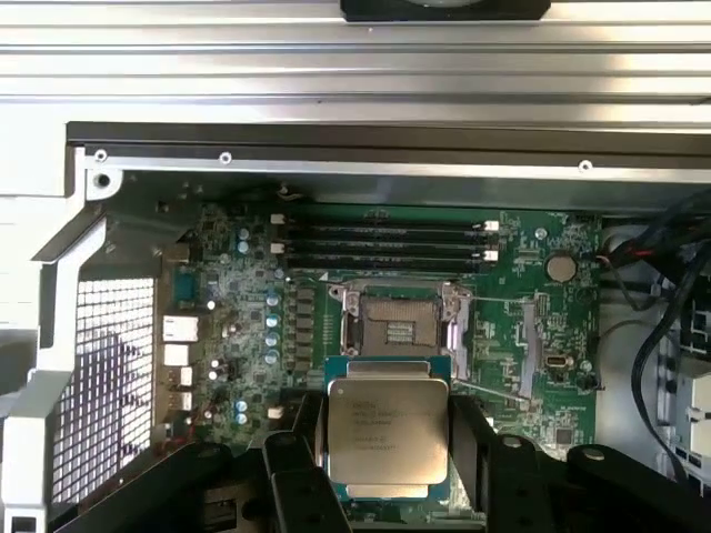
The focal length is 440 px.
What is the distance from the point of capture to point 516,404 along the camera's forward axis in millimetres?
315

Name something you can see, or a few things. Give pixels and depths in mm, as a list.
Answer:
- bare socket [398, 330]: 311 mm
- cpu [387, 435]: 139 mm

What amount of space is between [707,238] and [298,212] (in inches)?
11.07

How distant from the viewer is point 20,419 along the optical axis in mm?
172

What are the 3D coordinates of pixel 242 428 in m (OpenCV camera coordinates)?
(-0.083, 0.116, 0.322)

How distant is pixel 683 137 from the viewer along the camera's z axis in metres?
0.162

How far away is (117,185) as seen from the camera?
173 mm

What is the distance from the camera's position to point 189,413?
31.4cm

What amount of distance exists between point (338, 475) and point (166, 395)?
0.207 metres

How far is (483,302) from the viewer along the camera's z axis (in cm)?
31.7

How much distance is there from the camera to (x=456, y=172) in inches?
6.57

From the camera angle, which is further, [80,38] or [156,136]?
[80,38]

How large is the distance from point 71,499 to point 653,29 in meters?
0.480

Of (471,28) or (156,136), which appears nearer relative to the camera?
(156,136)

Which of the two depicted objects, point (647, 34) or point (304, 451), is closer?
point (304, 451)

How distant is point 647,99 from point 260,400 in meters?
0.373

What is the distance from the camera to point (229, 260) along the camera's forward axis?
32.3 cm

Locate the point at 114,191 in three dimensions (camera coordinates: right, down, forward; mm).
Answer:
(-96, -32, 173)
